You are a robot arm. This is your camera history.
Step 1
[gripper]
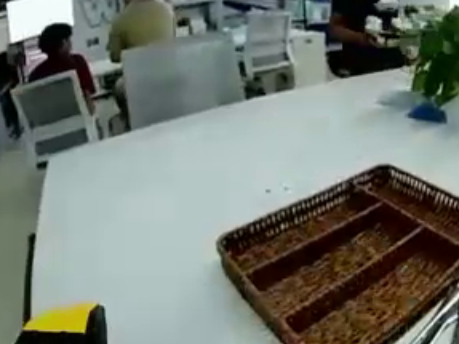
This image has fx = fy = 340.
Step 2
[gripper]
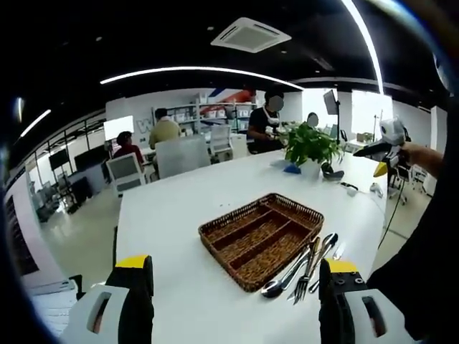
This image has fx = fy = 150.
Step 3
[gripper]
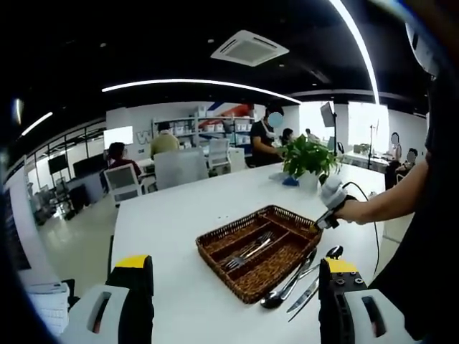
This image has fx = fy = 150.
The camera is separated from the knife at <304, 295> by 266mm.
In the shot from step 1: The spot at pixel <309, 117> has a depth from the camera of 978mm.
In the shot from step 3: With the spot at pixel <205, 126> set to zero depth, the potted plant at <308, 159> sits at -3492mm.
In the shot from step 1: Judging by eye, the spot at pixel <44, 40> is 1732mm from the camera.
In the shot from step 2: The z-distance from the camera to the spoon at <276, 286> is 283mm.
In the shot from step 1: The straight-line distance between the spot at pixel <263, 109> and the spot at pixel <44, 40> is 1529mm.
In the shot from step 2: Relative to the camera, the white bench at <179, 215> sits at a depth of 589mm.
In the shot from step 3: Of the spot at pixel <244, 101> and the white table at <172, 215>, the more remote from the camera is the spot at pixel <244, 101>.
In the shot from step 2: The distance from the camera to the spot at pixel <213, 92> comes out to 4233mm.
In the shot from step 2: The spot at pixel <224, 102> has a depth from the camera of 4416mm.
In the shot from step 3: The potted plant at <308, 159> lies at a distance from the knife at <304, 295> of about 688mm.
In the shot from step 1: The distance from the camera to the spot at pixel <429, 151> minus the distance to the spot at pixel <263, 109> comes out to -401mm.
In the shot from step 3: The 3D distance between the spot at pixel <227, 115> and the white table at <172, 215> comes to 4757mm.
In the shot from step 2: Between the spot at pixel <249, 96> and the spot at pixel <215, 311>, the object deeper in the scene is the spot at pixel <249, 96>.
